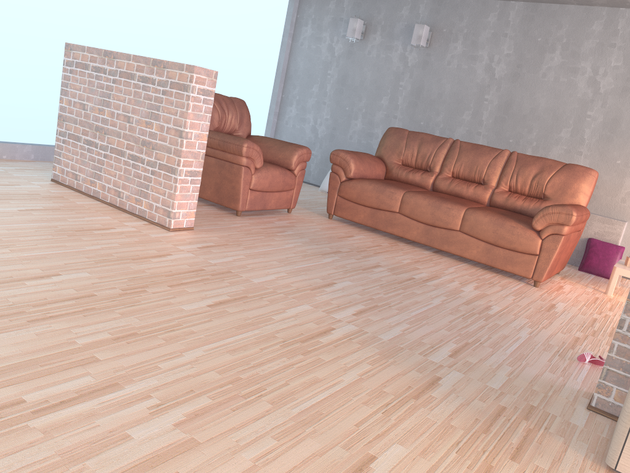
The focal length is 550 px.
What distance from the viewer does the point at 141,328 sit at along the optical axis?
210 centimetres

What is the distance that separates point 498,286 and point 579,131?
2.45 metres

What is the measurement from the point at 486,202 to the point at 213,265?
2849 millimetres

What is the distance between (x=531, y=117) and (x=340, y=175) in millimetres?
2247

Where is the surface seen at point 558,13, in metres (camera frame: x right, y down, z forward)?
(2.46, -2.25, 5.50)

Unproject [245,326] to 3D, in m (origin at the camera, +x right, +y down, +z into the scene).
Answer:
(-0.29, 0.38, 2.32)

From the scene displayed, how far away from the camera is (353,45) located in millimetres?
6828

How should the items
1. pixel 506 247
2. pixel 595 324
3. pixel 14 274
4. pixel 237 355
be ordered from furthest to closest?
pixel 506 247 → pixel 595 324 → pixel 14 274 → pixel 237 355

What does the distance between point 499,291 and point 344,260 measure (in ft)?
3.61

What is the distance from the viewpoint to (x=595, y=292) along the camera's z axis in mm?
4394

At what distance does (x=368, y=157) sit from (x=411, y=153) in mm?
450

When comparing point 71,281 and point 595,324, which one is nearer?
point 71,281

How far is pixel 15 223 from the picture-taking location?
120 inches

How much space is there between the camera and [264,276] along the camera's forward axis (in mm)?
3049

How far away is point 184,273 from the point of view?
282 cm

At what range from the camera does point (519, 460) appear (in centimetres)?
174

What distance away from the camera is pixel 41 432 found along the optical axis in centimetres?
140

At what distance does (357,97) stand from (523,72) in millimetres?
1999

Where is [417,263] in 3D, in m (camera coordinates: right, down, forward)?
(0.77, 0.20, 4.12)

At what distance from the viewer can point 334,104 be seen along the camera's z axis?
23.1ft

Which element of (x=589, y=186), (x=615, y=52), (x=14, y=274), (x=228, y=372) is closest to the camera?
(x=228, y=372)

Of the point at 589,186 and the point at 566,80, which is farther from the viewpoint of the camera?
the point at 566,80

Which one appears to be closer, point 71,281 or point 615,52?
point 71,281
